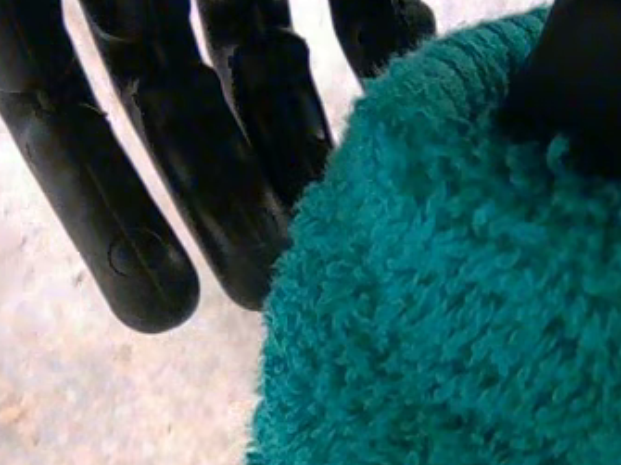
Question: Estimate the distance between the camera and the surface at (430,2). I need it in m.
Answer: roughly 0.867 metres

Question: How far is it from the surface at (160,389) over to the surface at (15,339), in m?
Answer: roughly 0.141 metres

Question: how far away is the surface at (99,377) from the surface at (136,462)
I need it in m.
Answer: roughly 0.091 metres

Question: What depth does the camera see the surface at (136,462) at, in m?
Answer: roughly 0.697 metres

Question: Let me know the depth of the surface at (160,389). I need it in m.
Answer: roughly 0.714 metres

